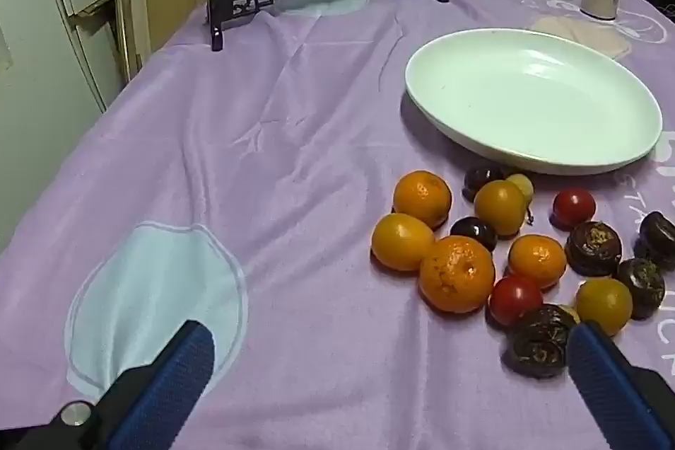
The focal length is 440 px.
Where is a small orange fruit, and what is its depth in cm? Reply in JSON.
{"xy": [457, 272], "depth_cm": 23.8}
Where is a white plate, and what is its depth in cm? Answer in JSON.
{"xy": [528, 99], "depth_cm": 41.7}
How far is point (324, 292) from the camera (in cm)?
26.5
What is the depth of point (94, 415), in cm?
6.2
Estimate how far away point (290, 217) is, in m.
0.311
